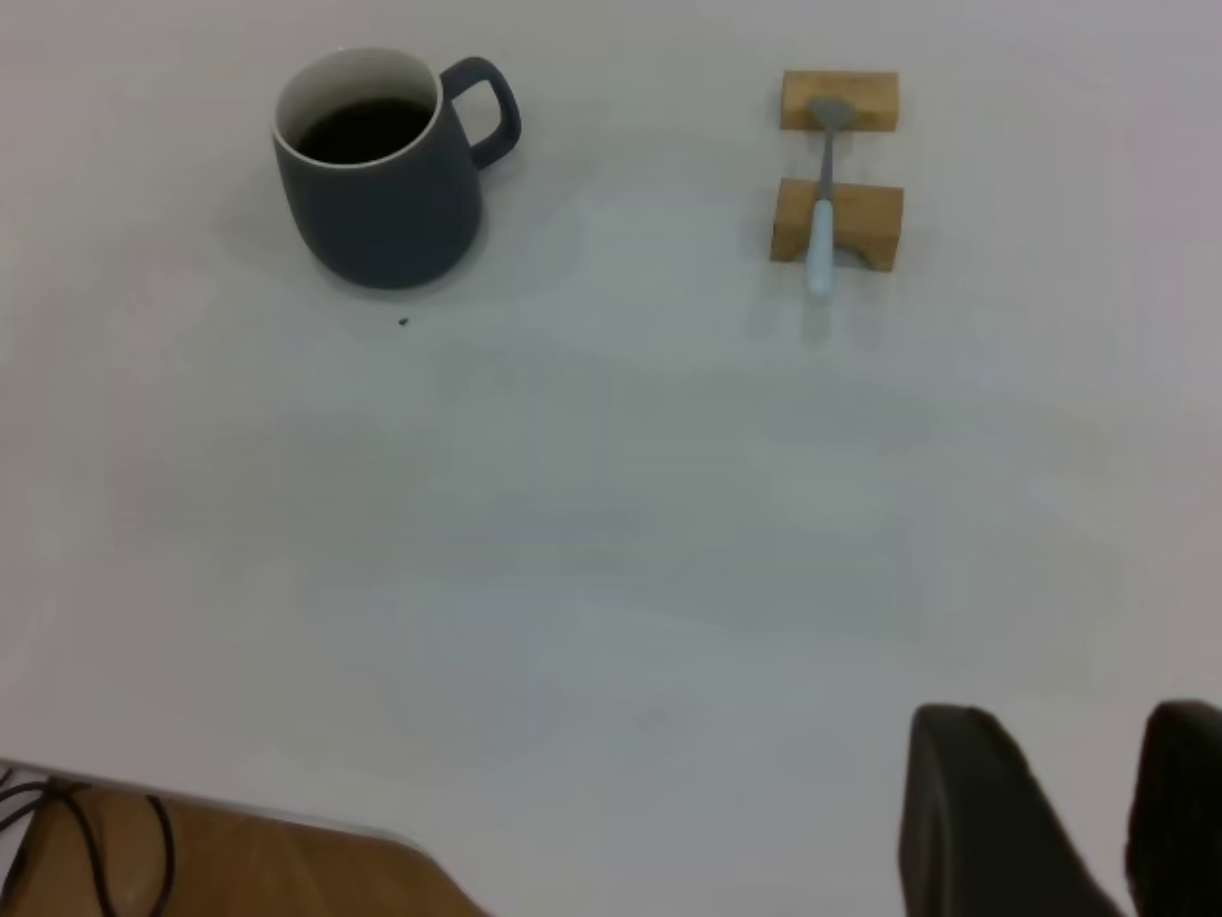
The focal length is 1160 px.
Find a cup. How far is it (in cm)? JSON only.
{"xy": [388, 220], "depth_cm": 54.3}
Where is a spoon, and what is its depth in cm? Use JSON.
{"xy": [833, 113], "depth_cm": 61.2}
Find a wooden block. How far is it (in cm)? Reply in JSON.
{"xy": [871, 90], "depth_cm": 61.4}
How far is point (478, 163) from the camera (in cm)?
61.3
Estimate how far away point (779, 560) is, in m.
0.501
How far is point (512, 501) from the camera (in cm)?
52.2
